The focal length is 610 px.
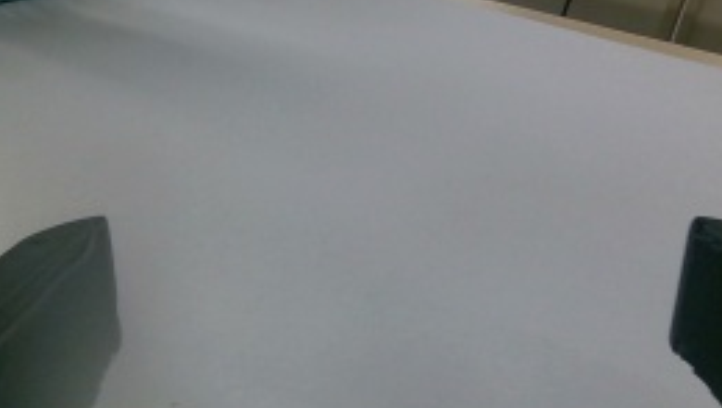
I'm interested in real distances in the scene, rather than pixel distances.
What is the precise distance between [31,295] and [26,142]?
23.1cm

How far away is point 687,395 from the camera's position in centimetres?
18.0

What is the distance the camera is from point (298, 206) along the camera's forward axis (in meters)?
0.242

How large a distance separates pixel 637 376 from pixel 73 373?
0.538 ft

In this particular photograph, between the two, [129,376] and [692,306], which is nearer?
[692,306]

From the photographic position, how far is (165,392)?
0.166 meters

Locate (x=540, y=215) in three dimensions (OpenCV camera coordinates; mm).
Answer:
(73, 4, 250)

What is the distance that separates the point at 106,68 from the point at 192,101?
2.67 inches

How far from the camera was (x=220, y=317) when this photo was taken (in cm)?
19.1

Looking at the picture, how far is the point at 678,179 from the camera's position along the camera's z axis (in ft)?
0.924

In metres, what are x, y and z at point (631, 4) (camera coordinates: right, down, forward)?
(0.611, -0.453, 1.377)

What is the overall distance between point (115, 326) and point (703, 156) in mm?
299

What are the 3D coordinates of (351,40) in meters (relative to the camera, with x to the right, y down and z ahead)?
(-0.007, -0.109, 0.401)

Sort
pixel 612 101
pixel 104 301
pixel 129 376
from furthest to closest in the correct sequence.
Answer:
1. pixel 612 101
2. pixel 129 376
3. pixel 104 301

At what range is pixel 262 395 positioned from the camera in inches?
6.63

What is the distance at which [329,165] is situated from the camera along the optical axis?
269mm

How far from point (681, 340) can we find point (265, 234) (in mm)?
159

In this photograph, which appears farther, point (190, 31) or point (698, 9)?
point (698, 9)

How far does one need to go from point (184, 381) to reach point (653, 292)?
0.161m

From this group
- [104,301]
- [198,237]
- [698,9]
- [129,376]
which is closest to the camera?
[104,301]

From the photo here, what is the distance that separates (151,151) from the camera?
10.55 inches

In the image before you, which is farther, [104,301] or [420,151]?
[420,151]

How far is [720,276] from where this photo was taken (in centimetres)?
8.5
